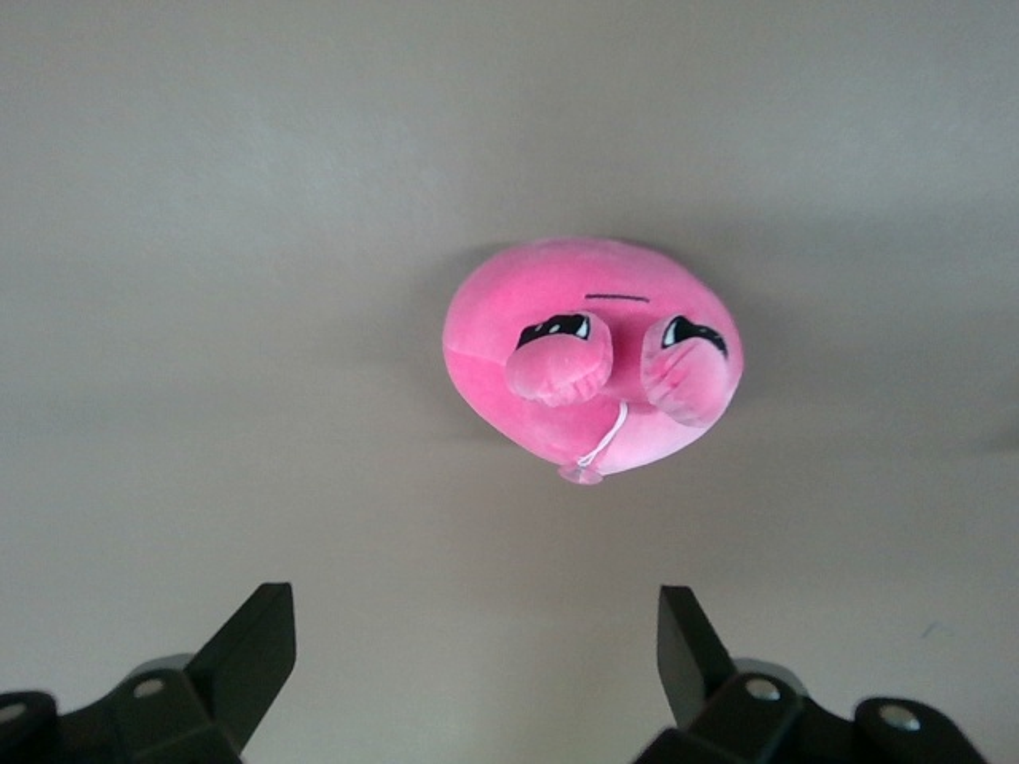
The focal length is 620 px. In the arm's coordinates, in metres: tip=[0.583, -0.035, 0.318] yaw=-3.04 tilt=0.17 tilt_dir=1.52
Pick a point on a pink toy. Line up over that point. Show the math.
Pink toy: pixel (589, 349)
Going straight down, the gripper lands at: (505, 405)
Error right in the picture ≈ 0.042 m
Error up in the picture ≈ 0.047 m
Picture right, in the arm's axes = (cos(yaw), sin(yaw)) = (cos(-3.04), sin(-3.04)) = (-0.995, -0.101)
Picture up, in the arm's axes = (-sin(yaw), cos(yaw)) = (0.101, -0.995)
Move = error right × picture right + error up × picture up = 0.042 × (-0.995, -0.101) + 0.047 × (0.101, -0.995) = (-0.037, -0.051) m
Goal = tip + move = (0.583, -0.035) + (-0.037, -0.051) = (0.546, -0.086) m
Distance to move = √((-0.037)² + (-0.051)²) = 0.063 m
Lined up to begin with (within 0.02 m)? 0.063 ≥ 0.02, so no
